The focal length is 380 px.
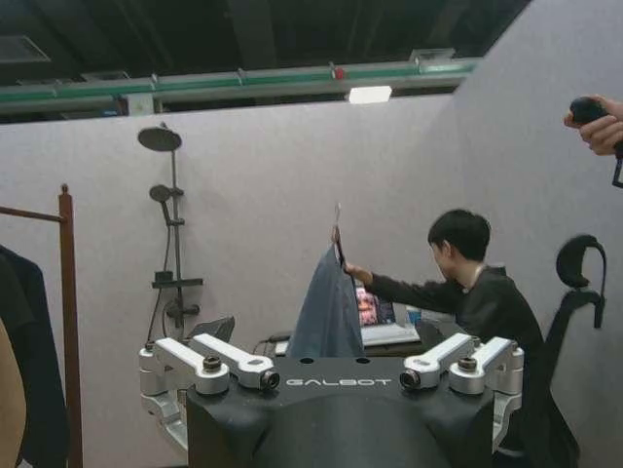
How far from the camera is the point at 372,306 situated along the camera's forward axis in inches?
83.80

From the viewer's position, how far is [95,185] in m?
2.36

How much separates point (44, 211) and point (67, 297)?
1154mm

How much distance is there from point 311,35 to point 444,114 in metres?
3.06

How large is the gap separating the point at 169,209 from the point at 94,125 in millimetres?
709

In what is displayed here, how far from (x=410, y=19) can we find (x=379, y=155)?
3261mm

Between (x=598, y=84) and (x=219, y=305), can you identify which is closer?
(x=598, y=84)

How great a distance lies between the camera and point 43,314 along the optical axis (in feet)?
3.58

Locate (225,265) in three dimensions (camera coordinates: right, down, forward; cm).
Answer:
(-49.9, 18.1, 232.8)

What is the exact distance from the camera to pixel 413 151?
96.37 inches

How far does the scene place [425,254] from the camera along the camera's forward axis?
2363 mm

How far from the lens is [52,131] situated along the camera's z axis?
7.837ft

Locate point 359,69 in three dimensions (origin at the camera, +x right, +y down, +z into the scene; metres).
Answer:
(0.574, -1.819, 4.152)

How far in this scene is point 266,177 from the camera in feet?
7.86

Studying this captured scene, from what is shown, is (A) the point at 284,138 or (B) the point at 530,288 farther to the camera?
(A) the point at 284,138

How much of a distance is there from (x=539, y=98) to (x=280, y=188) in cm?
142.8

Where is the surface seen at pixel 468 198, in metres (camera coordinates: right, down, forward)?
(1.021, -0.238, 2.400)

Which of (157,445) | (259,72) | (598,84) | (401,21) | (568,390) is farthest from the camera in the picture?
(401,21)

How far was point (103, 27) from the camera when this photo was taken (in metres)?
4.26

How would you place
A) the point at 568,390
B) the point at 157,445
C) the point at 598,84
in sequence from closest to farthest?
the point at 598,84 → the point at 568,390 → the point at 157,445

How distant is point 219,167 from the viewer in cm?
239.3

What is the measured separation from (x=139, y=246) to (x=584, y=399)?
7.789 feet

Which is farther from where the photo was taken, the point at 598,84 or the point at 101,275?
the point at 101,275
